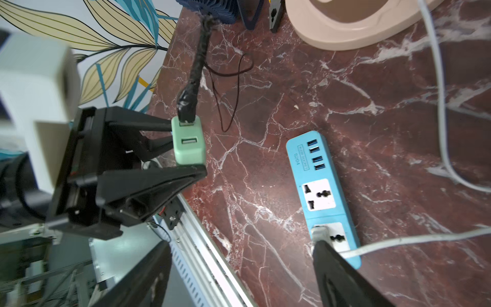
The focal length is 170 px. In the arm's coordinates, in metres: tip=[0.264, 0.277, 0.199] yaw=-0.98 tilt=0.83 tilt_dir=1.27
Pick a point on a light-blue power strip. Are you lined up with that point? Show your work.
Light-blue power strip: at (323, 200)
Going straight down, the gripper lands at: (311, 209)
Gap right in the image ≈ 0.015 m
Gap up in the image ≈ 0.012 m
Image right, in the arm's axes = (cos(yaw), sin(yaw)) = (cos(-0.98), sin(-0.98)) = (0.557, -0.830)
Image up, in the arm's axes = (-sin(yaw), cos(yaw)) = (0.830, 0.557)
Move = gap right × image right + gap up × image up = 0.015 × (0.557, -0.830) + 0.012 × (0.830, 0.557) = (0.018, -0.006) m
Target = tip + move = (0.264, 0.277) + (0.018, -0.006) = (0.282, 0.271) m
Length of the move = √(0.018² + (-0.006)²) = 0.019 m
Lined up (within 0.02 m)? 0.019 < 0.02, so yes
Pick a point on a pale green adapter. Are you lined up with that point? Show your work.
Pale green adapter: at (188, 139)
Going straight down, the gripper lands at: (311, 209)
Gap right in the image ≈ -0.061 m
Gap up in the image ≈ 0.066 m
Image right, in the arm's axes = (cos(yaw), sin(yaw)) = (cos(-0.98), sin(-0.98)) = (0.557, -0.830)
Image up, in the arm's axes = (-sin(yaw), cos(yaw)) = (0.830, 0.557)
Move = gap right × image right + gap up × image up = -0.061 × (0.557, -0.830) + 0.066 × (0.830, 0.557) = (0.021, 0.087) m
Target = tip + move = (0.264, 0.277) + (0.021, 0.087) = (0.285, 0.364) m
Length of the move = √(0.021² + 0.087²) = 0.089 m
Lined up (within 0.02 m)? 0.089 ≥ 0.02, so no
